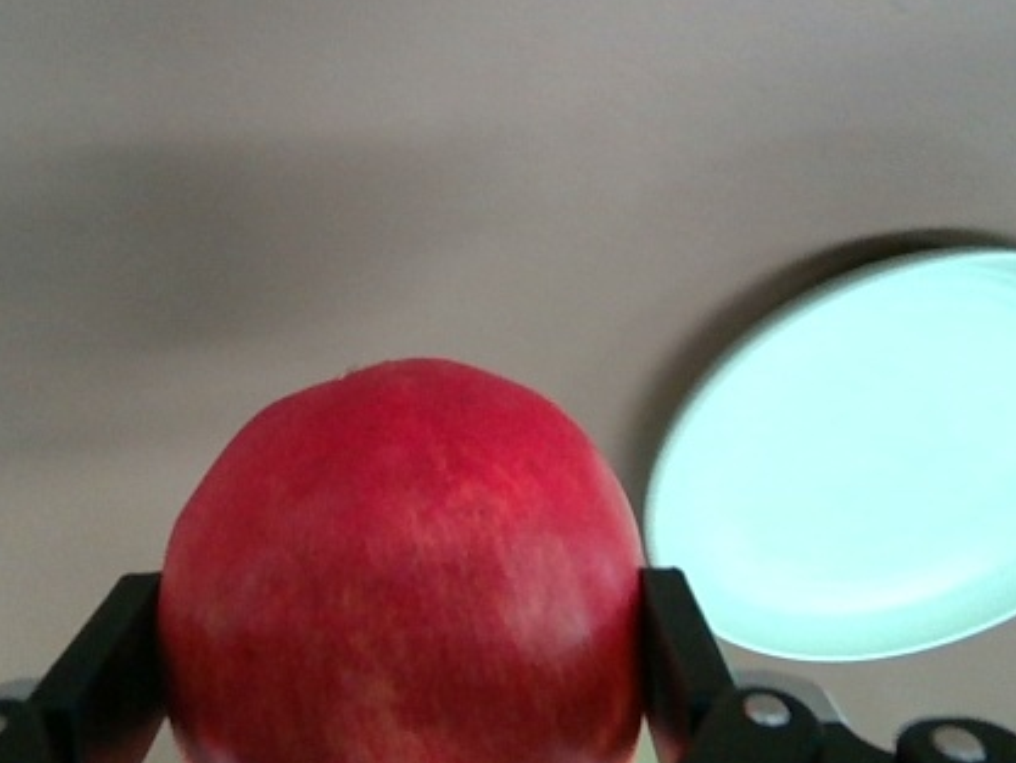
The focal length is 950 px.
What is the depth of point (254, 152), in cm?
31.8
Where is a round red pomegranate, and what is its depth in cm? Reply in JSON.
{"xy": [398, 608], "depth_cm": 12.1}
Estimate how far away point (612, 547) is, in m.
0.14
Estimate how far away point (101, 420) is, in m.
0.37
